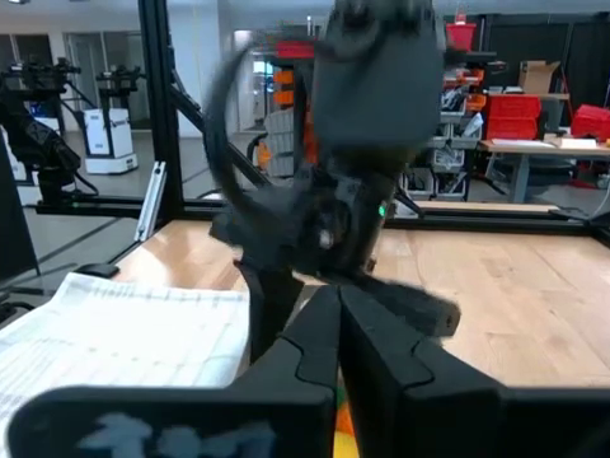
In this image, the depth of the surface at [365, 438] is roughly 77 mm.
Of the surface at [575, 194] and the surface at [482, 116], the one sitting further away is the surface at [575, 194].
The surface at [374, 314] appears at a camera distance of 84 mm.
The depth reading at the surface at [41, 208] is 741 mm.
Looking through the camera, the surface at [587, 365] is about 358 mm away.
